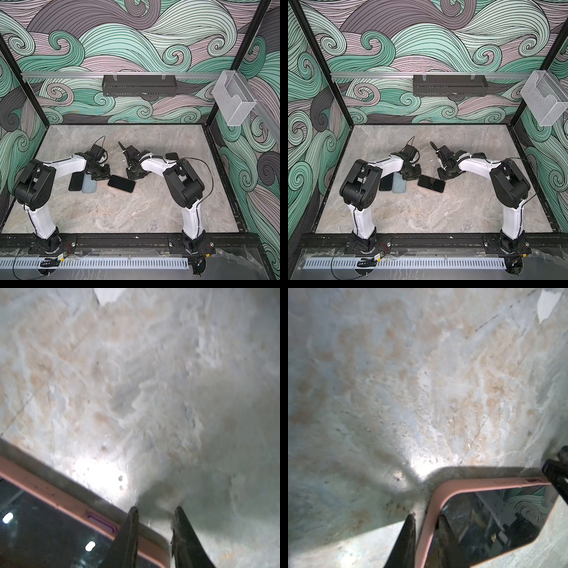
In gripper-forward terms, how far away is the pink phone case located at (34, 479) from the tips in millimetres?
11 mm
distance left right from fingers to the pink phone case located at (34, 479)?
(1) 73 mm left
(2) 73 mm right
1
